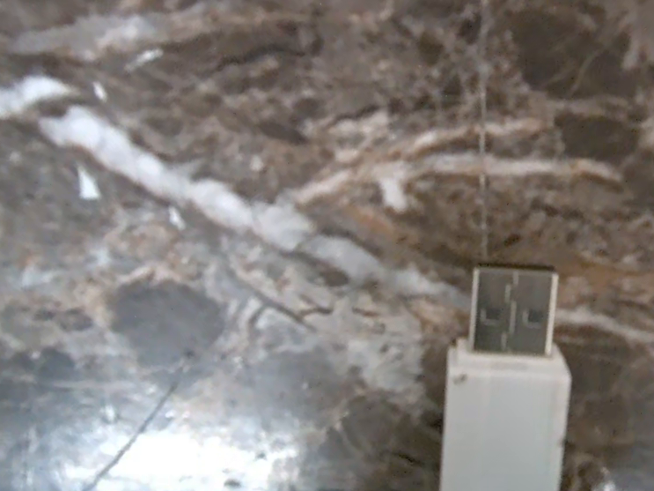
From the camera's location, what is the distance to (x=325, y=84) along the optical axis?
8.4cm

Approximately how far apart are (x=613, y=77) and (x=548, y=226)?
22 mm

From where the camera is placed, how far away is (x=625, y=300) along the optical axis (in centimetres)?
8.3

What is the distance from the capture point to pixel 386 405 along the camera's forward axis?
0.310 ft

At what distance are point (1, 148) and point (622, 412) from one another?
9.9cm

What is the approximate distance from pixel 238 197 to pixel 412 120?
2.7cm

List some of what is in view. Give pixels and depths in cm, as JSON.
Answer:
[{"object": "white usb drive", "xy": [501, 480], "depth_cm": 8.5}]

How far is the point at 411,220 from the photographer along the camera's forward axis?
8.7 cm

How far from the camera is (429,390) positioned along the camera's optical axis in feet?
0.304

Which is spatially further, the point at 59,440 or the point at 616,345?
the point at 59,440

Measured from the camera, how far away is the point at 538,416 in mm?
82

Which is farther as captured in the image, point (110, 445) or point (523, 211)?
point (110, 445)

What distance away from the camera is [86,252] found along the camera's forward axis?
0.098 m

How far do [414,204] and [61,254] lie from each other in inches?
2.04

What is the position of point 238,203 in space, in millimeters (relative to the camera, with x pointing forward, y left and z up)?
(91, 12, 6)

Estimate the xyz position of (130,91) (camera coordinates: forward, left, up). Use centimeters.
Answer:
(9.0, 2.6, 2.0)

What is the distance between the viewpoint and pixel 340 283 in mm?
91
